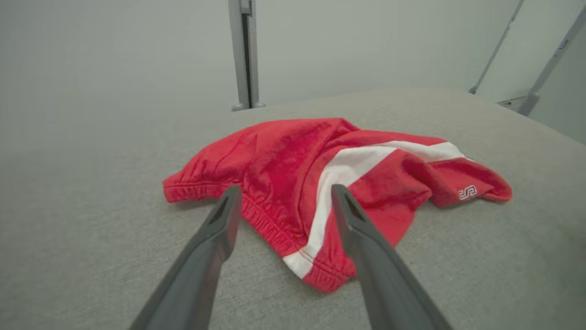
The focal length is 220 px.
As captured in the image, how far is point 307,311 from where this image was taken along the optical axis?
0.529ft

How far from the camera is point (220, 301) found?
0.16 metres

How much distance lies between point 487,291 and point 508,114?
49.4 centimetres

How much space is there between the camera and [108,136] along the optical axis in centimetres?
32.5

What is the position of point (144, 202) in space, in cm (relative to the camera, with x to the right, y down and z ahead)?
(-14.9, 2.6, 22.1)

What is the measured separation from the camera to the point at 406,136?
0.23 m

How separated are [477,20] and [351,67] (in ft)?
1.80

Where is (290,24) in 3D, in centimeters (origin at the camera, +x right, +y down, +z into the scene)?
(-0.9, -41.3, 60.1)

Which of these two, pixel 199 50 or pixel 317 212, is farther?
pixel 199 50

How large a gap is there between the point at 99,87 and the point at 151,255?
1.873 ft

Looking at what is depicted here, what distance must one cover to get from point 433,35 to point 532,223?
817mm

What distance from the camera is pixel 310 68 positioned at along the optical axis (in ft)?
2.30

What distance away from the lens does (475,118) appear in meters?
0.43

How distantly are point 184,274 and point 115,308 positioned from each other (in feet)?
0.49

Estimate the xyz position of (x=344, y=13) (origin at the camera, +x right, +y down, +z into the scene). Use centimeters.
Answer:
(14.4, -46.8, 63.1)

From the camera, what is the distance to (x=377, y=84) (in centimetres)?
83.7

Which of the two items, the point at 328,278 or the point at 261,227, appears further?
the point at 261,227

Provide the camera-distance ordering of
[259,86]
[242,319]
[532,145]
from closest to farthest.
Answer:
1. [242,319]
2. [532,145]
3. [259,86]

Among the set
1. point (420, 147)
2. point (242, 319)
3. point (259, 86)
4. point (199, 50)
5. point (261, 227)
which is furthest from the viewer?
point (259, 86)

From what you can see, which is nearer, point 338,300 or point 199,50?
point 338,300

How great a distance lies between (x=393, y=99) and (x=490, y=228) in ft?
1.10

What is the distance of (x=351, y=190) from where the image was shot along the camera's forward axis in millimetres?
196

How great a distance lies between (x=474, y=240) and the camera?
212 mm
